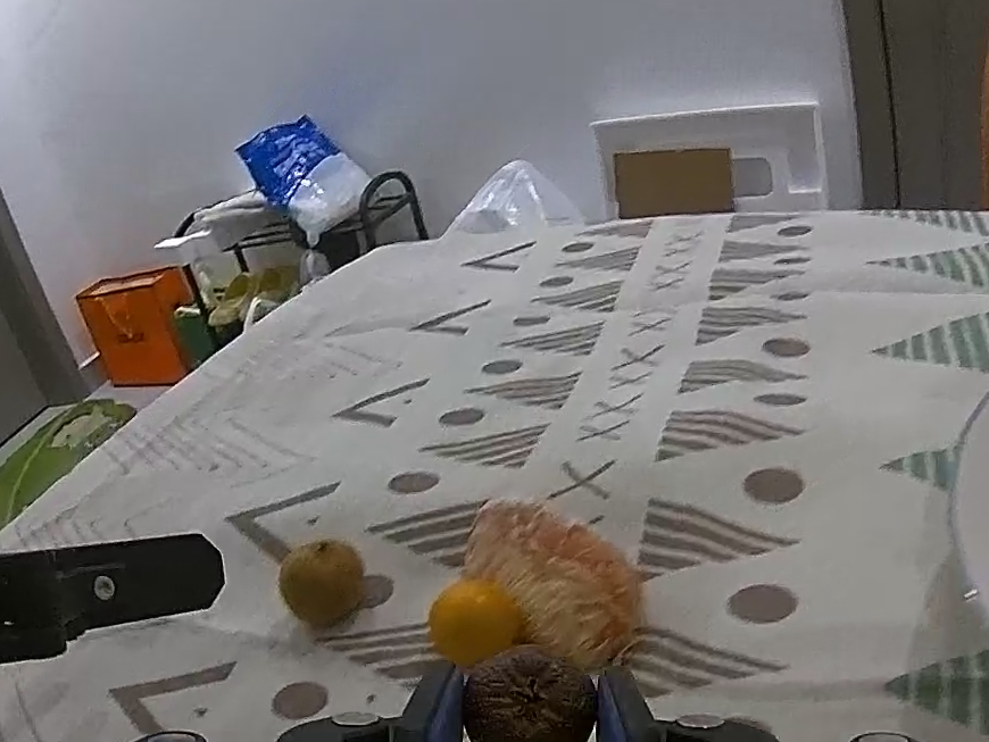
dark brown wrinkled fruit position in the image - (530, 710)
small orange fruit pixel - (473, 619)
